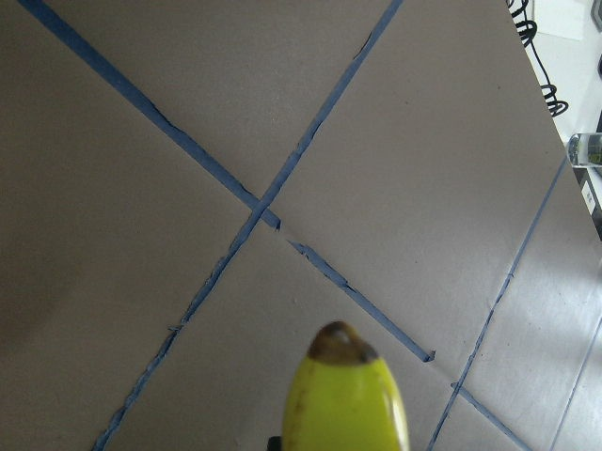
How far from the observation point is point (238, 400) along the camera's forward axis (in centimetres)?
36.1

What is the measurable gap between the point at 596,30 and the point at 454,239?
72.7 cm

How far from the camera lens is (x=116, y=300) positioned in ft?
0.952

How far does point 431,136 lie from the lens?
47.0cm

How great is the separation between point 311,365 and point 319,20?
10.80 inches

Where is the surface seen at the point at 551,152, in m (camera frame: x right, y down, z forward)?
(0.370, -0.112, 0.647)

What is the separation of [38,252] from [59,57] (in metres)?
0.115

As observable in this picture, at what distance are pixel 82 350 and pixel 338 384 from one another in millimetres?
168

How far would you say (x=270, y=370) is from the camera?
37.7cm

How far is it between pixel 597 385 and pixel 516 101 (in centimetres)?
69.8

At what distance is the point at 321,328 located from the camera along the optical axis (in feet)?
1.333

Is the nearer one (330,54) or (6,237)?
(6,237)

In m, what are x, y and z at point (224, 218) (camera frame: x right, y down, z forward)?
(-0.058, -0.007, 0.331)

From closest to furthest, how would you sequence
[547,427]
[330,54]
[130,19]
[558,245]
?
[130,19] < [330,54] < [558,245] < [547,427]

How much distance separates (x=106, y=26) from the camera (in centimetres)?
26.6

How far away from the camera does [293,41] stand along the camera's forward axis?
348 mm

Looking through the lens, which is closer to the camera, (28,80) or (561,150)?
(28,80)

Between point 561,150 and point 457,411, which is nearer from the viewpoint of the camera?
point 457,411

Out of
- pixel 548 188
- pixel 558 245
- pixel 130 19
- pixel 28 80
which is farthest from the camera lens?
pixel 558 245

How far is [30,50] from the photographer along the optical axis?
244mm

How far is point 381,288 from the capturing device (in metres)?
0.453

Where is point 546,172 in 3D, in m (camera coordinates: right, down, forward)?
(0.362, -0.082, 0.644)

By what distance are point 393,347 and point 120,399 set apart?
0.286 metres
